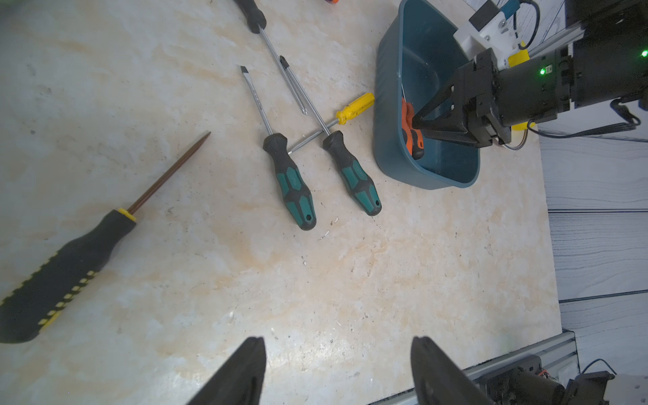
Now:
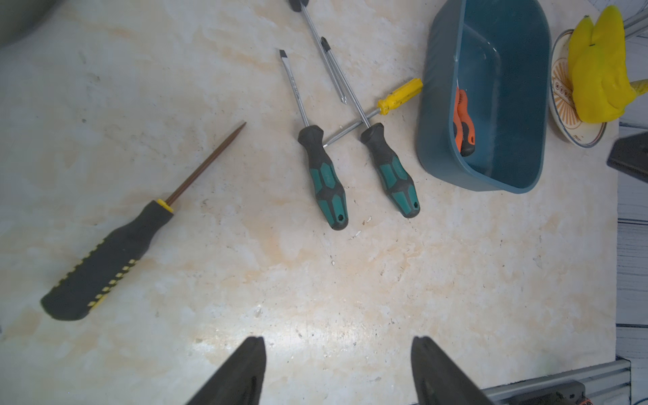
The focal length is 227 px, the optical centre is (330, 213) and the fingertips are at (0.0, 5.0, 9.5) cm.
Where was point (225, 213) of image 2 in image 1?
[192, 221]
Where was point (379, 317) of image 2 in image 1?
[353, 312]
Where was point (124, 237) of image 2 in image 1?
[82, 247]
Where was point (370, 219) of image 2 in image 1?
[337, 220]
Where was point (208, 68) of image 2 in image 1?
[169, 82]
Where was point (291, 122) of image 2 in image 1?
[256, 131]
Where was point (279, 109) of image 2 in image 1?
[243, 119]
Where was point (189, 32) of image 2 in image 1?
[149, 48]
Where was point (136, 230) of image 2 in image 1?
[95, 239]
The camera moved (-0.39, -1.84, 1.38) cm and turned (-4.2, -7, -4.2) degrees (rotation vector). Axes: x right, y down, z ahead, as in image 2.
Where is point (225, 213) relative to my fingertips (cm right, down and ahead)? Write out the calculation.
In image 1: (192, 221)
Lens distortion: small, but non-square pixels can throw off triangulation
Depth ≈ 21.0 cm
Right of the camera = (x - centre x) * depth / focal length = (225 - 330) * 21.0 / 227 = -9.7 cm
Down from the camera = (y - centre y) * depth / focal length = (213 - 213) * 21.0 / 227 = 0.0 cm
Offset = (right, down, depth) - fingertips = (-9.7, 0.0, 21.0) - (0.0, 5.0, 9.5) = (-9.7, -5.0, 11.5) cm
Would the fingertips close on that exact spot? no
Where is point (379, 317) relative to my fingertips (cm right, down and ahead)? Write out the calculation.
In image 1: (353, 312)
Lens distortion: small
With the camera's turn undone = (353, 312) rotated by (4.2, 7, 4.2) degrees = (374, 297)
Shift in y = 297 - 317 = -20 px
Pixels from centre = 297 - 213 = 84 px
Depth = (focal length * move down - pixels from centre * move ahead) / shift = (227 * (-1.84) - 84 * 1.38) / (-20) = (-417.68 - 115.92) / (-20) = -533.6 / (-20) = 26.7 cm
Right of the camera ≈ 5.7 cm
Down from the camera ≈ 11.4 cm
Offset = (right, down, depth) - fingertips = (5.7, 11.4, 26.7) - (0.0, 5.0, 9.5) = (5.7, 6.4, 17.2) cm
Would the fingertips close on that exact spot? no
